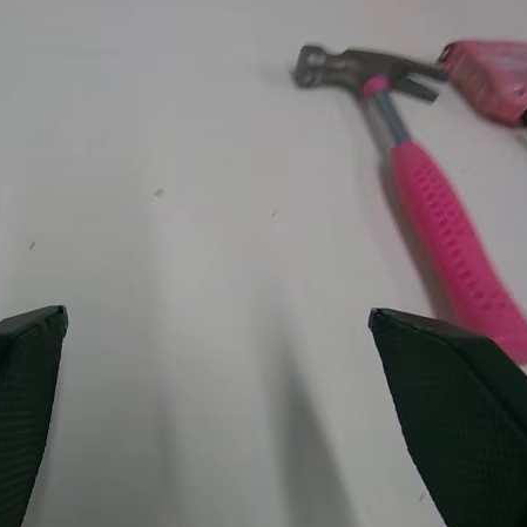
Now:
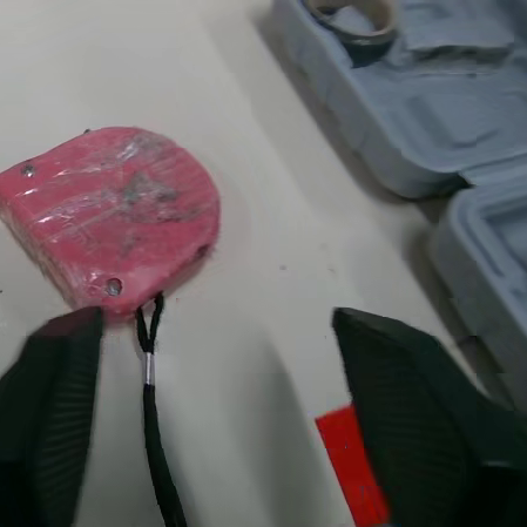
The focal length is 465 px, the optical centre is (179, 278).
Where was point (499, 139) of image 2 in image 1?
out of view
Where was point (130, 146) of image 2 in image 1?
out of view
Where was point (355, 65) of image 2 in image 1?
out of view
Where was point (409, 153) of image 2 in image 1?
out of view
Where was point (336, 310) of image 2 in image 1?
on the gripper
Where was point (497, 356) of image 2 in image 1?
out of view
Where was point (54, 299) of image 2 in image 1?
out of view
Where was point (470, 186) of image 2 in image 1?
out of view
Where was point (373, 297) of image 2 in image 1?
out of view
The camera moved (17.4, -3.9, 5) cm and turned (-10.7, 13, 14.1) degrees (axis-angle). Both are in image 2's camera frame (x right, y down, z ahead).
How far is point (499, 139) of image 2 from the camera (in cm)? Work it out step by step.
In image 1: out of view, so can't triangulate
Depth by eye ≈ 16.4 cm
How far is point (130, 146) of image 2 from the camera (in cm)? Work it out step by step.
In image 1: out of view, so can't triangulate
Depth by eye ≈ 14.2 cm
